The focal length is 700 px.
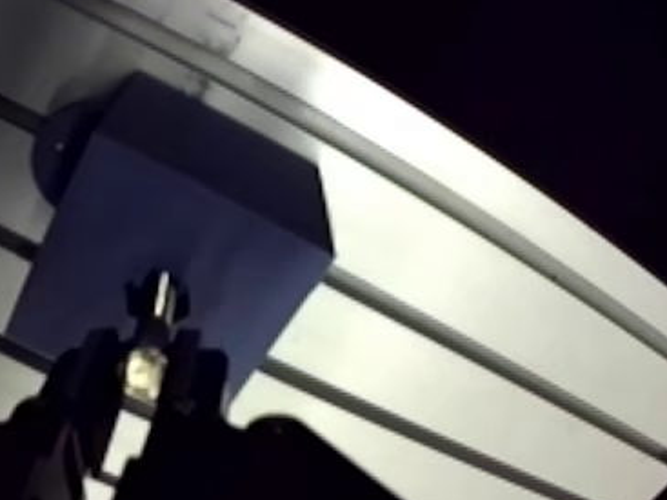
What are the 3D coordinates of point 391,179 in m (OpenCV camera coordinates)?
(0.022, -0.027, 0.268)

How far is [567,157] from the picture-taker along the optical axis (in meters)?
1.17

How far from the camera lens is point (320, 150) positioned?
0.834ft

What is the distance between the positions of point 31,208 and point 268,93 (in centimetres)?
10.1

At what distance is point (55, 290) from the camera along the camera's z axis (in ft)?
0.62

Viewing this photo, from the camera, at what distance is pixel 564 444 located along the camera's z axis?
33.3 cm

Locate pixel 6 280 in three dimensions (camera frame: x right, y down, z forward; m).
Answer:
(-0.134, 0.012, 0.264)

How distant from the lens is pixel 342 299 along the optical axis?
28.3cm

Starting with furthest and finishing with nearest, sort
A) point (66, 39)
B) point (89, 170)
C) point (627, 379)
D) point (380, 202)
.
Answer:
point (627, 379)
point (380, 202)
point (66, 39)
point (89, 170)

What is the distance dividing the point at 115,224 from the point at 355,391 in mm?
154

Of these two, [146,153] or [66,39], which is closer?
[146,153]

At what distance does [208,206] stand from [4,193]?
0.370 feet

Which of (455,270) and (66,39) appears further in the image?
(455,270)

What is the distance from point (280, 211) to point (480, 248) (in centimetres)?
11.0

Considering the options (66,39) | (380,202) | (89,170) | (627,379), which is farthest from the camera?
(627,379)

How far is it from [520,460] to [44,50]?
0.29 metres

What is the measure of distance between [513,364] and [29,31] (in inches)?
9.81

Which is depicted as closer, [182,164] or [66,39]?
[182,164]

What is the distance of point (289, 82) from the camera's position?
242 millimetres

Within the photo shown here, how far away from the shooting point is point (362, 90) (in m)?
0.25

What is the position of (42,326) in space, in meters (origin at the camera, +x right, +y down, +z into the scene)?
(-0.086, 0.022, 0.194)

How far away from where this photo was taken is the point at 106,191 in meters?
0.18

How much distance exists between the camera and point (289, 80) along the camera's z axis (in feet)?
0.80
